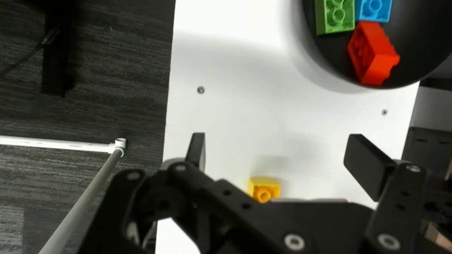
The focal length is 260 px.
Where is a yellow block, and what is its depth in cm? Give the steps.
Position in the image: (264, 188)
Edge pixels: (247, 190), (280, 190)
Apparent size = 280 - 247 = 33 px
Real size ≈ 3.6 cm
Distance = focal length * real size / apparent size = 260 * 3.6 / 33 = 28.4 cm
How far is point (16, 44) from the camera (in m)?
0.918
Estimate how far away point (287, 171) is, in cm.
30.7
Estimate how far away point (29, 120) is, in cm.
97.3
